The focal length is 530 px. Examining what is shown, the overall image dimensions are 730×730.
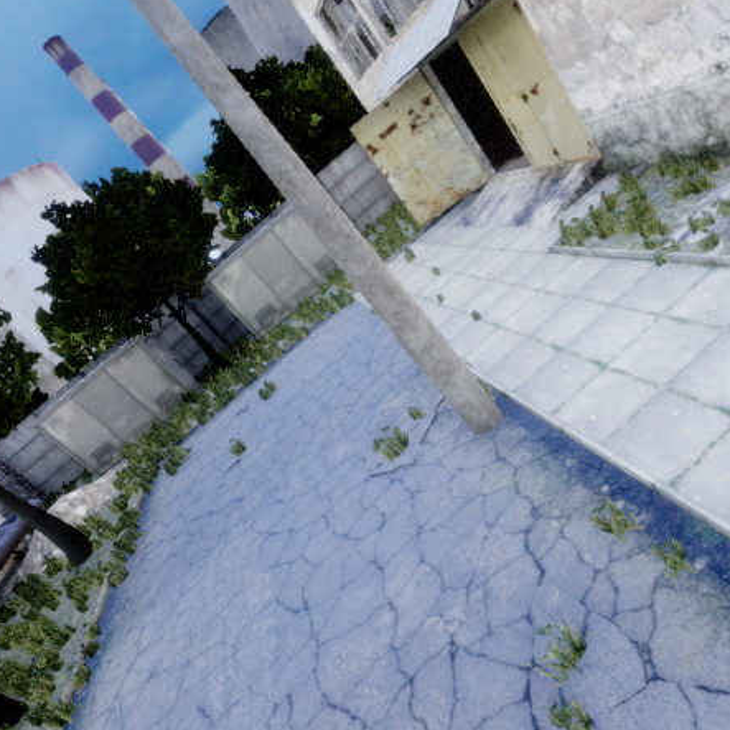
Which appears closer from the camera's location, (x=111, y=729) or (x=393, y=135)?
(x=111, y=729)

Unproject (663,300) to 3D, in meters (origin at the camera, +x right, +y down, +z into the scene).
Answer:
(4.03, -0.87, 6.83)

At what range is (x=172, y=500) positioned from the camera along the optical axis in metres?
14.5

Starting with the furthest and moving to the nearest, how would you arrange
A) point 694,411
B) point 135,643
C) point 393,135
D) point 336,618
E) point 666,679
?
point 393,135 > point 135,643 > point 336,618 > point 694,411 > point 666,679

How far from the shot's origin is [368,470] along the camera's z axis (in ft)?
28.5

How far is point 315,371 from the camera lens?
14.8 meters

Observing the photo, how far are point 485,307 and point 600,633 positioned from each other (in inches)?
285

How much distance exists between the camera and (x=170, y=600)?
9906 mm

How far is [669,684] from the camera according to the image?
354 cm

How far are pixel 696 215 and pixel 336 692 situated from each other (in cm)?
825

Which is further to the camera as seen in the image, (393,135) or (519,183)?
(393,135)

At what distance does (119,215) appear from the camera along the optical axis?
20.8m

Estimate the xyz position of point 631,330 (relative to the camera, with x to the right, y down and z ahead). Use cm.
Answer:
(358, -46, 681)

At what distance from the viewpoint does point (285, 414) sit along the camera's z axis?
13662 millimetres

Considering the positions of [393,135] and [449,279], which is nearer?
[449,279]

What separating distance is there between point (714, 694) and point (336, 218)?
17.9ft

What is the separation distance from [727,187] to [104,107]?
9019 cm

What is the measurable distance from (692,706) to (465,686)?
1.90 meters

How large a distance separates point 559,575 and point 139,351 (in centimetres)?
2115

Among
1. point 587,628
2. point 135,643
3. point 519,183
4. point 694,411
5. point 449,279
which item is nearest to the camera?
point 587,628

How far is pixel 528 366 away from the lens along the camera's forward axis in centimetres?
783

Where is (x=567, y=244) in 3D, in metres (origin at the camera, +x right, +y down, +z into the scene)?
(3.93, -2.32, 9.91)

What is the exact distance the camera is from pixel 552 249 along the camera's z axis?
10252 mm
